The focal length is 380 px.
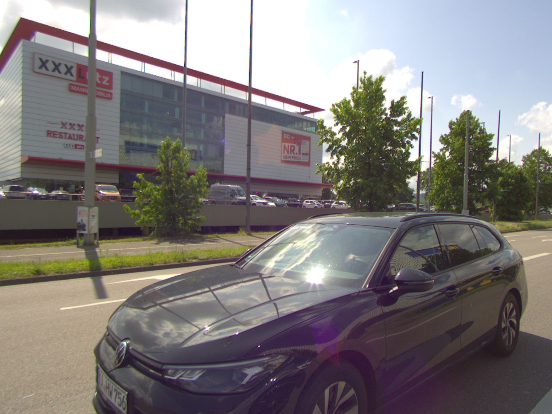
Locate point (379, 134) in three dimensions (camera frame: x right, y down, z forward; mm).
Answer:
(6669, -4512, 24828)

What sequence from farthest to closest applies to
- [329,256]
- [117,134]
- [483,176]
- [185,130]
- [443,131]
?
[117,134] > [443,131] > [483,176] > [185,130] > [329,256]

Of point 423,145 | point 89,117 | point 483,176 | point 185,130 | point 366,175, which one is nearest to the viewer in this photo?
point 89,117

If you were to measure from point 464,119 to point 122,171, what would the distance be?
57796mm

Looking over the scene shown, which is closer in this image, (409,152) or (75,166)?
(409,152)

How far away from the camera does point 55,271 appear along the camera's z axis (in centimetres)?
832

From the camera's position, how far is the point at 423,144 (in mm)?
29131

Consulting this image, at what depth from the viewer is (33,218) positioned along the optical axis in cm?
1672

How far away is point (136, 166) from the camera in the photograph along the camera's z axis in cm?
6780

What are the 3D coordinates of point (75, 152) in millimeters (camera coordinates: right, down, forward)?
(-34978, -9163, 66083)

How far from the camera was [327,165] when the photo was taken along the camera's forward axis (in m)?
27.2

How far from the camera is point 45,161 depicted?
58.2m

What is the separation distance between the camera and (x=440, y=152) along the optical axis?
36047mm

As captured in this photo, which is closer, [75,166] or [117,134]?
[75,166]

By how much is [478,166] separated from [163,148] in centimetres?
3270

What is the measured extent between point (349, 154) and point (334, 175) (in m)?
2.12

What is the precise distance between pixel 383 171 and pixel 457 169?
14.3m

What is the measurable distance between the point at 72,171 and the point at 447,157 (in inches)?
2337

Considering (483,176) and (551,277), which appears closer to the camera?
(551,277)

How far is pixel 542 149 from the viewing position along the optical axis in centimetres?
5391

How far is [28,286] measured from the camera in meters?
7.38

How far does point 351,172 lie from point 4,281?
72.8 ft

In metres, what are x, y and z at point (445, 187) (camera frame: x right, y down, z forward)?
(16.30, -1.75, 37.06)
